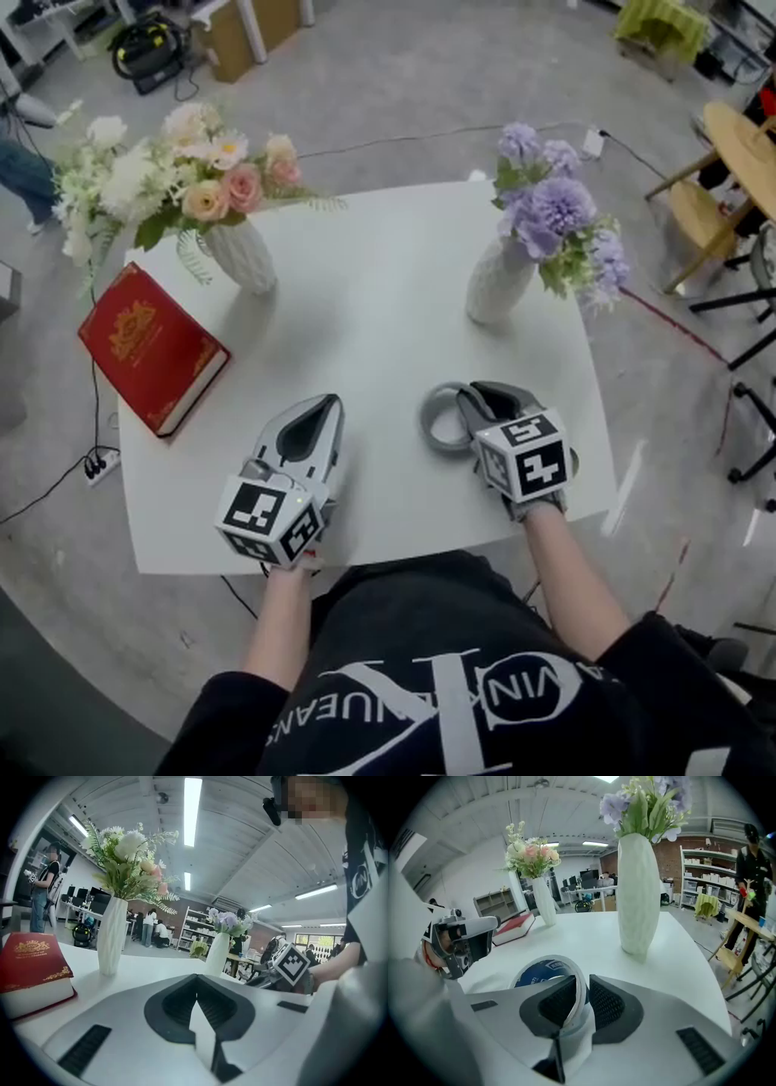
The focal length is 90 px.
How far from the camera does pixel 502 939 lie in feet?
1.106

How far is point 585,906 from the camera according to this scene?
2561 mm

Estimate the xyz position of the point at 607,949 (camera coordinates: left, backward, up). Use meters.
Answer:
(-0.058, -0.206, -0.043)

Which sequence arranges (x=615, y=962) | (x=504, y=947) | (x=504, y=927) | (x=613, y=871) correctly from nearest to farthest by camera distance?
(x=615, y=962)
(x=504, y=947)
(x=504, y=927)
(x=613, y=871)

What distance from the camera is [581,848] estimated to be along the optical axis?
11.440 ft

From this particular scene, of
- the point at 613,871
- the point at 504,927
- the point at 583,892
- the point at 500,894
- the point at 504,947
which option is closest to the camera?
the point at 504,947

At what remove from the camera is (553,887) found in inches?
171.32

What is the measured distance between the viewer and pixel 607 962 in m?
0.173

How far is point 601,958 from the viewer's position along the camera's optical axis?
184 mm

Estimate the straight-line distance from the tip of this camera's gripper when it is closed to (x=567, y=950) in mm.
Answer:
130

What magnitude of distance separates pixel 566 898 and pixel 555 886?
33.45 inches

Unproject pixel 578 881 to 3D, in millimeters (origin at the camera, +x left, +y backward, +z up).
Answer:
(162, -3042, 1781)

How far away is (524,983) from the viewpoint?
108 millimetres

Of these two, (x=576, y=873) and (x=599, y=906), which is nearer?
(x=599, y=906)

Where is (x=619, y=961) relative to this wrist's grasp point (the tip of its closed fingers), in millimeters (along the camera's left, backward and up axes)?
(-79, -60, -7)

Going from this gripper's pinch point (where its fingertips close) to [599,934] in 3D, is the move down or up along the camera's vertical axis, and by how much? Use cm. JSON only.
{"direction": "up", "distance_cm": 4.2}

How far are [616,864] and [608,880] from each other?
8.786ft

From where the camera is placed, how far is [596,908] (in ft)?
6.988

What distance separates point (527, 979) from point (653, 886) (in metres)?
0.223

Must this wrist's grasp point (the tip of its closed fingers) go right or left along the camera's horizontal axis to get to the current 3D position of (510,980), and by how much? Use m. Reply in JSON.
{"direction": "left", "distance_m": 0.155}

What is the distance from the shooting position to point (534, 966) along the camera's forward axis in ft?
0.385

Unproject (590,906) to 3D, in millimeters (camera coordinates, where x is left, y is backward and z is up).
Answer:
(-244, -2666, 741)

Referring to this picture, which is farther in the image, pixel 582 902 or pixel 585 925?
pixel 582 902

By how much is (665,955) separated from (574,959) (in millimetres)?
194

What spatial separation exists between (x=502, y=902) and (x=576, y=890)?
7.633 feet

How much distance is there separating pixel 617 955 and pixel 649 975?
72mm

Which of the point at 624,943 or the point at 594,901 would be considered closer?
the point at 624,943
